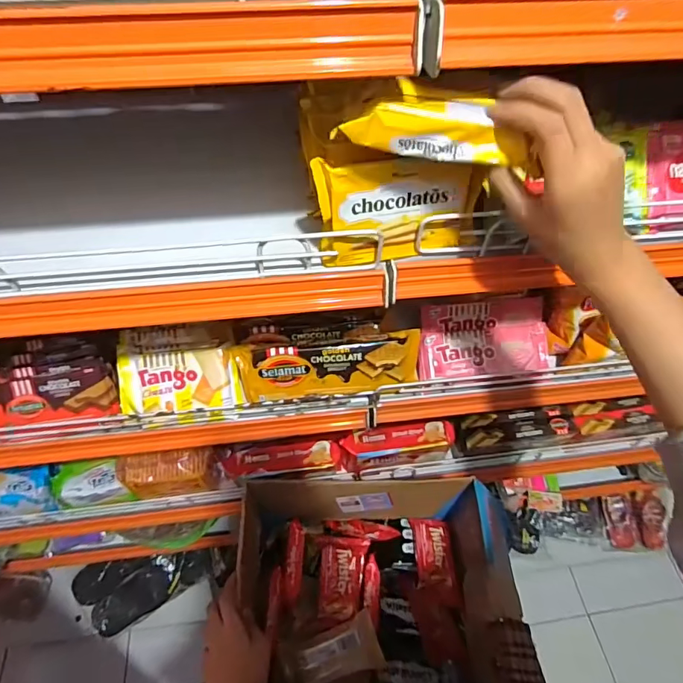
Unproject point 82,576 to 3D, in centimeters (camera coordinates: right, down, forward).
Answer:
(-61.4, 55.8, 109.7)

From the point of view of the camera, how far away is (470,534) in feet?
2.26

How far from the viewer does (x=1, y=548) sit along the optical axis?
2.907ft

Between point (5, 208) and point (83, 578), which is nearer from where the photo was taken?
point (5, 208)

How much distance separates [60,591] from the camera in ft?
3.93

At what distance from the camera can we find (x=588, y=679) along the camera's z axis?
1183 mm

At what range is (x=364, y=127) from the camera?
0.970ft

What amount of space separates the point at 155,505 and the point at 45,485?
18.0cm

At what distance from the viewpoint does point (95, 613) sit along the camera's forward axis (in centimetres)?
109.0

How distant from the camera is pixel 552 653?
1.23 m

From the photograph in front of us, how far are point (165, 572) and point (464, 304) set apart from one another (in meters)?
0.98

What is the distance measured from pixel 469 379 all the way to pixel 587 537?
0.93 meters

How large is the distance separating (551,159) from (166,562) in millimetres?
1198

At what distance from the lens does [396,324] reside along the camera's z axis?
2.015 ft

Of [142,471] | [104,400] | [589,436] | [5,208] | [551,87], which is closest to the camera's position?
[551,87]

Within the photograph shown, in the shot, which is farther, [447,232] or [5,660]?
[5,660]

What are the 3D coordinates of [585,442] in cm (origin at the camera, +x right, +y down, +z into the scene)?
(45.9, 19.0, 87.1)

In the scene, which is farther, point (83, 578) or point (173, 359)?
point (83, 578)

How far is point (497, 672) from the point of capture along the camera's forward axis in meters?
0.53

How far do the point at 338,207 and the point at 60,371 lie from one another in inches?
16.63

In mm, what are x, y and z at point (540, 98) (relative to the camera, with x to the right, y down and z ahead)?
(118, -143, 273)

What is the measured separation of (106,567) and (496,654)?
37.17 inches

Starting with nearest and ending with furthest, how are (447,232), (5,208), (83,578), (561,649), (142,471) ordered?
(447,232), (142,471), (5,208), (83,578), (561,649)
